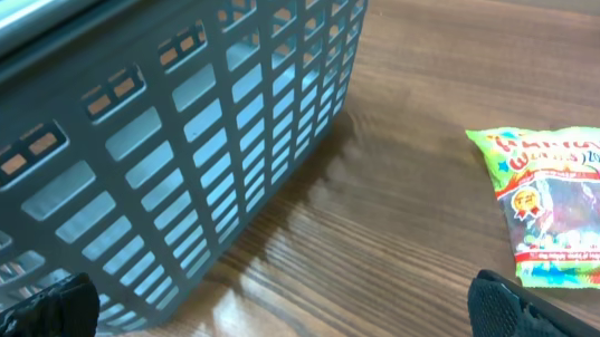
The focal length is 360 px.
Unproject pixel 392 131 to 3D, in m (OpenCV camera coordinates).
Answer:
(0.111, -0.045, 0.442)

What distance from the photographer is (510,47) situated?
0.538 meters

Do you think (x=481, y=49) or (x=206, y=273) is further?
(x=481, y=49)

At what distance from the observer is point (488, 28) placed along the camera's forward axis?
0.570m

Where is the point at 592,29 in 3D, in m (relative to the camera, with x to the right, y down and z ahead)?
(0.443, -0.211, 0.559)

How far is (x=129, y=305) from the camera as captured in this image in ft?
0.756

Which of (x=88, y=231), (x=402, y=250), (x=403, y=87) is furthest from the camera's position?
(x=403, y=87)

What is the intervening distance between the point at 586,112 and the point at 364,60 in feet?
0.923

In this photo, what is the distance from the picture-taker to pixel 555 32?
1.826 feet

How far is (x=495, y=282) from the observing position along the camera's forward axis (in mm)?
87

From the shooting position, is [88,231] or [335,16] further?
[335,16]

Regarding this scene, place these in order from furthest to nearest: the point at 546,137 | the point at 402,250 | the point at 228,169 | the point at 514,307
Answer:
the point at 546,137 > the point at 402,250 > the point at 228,169 > the point at 514,307

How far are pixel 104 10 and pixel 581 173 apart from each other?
407 mm

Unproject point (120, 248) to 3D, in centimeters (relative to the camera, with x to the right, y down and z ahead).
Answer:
(-9.6, 4.2, 18.9)

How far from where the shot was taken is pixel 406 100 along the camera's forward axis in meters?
0.474

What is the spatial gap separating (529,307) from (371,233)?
285mm

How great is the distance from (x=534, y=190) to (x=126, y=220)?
0.346 meters

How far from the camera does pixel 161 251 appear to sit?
0.225 m

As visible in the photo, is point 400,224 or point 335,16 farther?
point 400,224

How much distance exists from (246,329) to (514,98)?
42.4 centimetres

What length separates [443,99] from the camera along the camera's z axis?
1.551 feet

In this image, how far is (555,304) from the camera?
0.312m

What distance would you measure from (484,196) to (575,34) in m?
0.365
